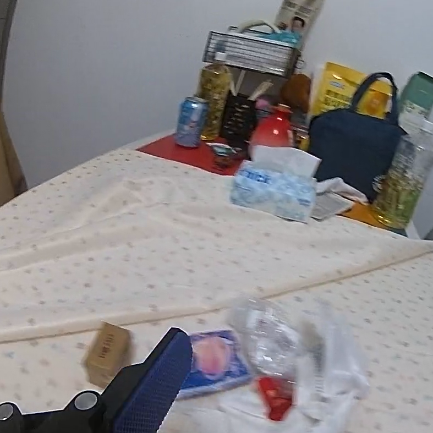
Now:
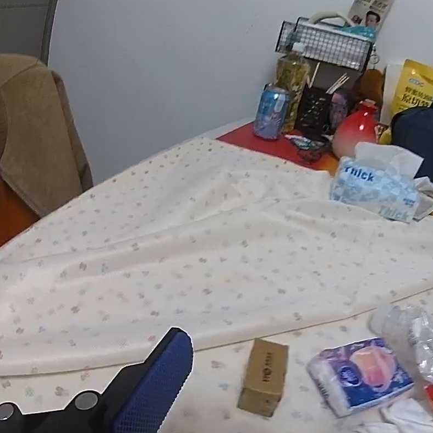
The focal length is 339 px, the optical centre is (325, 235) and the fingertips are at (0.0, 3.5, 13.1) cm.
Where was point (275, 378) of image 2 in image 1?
[110, 356]
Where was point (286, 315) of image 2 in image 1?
[144, 306]
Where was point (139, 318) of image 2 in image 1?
[29, 305]
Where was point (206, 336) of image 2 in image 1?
[73, 321]
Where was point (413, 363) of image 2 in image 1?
[248, 355]
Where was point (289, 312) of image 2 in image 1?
[147, 303]
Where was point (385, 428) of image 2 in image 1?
[213, 414]
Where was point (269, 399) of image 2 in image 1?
[104, 373]
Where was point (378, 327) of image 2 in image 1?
[232, 320]
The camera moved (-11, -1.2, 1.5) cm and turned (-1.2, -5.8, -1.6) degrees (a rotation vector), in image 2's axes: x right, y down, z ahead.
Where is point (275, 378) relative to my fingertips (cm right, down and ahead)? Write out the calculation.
Same point in image 1: (110, 356)
Lens distortion: too large to triangulate
Depth ~ 20.9 cm
Right of the camera ~ -3.3 cm
Down from the camera ~ 9.5 cm
Offset = (right, down, depth) - fingertips = (-3.3, 9.5, 20.9) - (0.0, 3.5, 13.1) = (-3.3, 6.0, 7.8) cm
Between the fingers? no
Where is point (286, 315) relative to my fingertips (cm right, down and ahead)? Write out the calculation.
Same point in image 1: (144, 306)
Lens distortion: too large to triangulate
Depth ~ 28.7 cm
Right of the camera ~ -3.4 cm
Down from the camera ~ 6.9 cm
Offset = (right, down, depth) - fingertips = (-3.4, 6.9, 28.7) - (0.0, 3.5, 13.1) = (-3.4, 3.4, 15.6) cm
Between the fingers? no
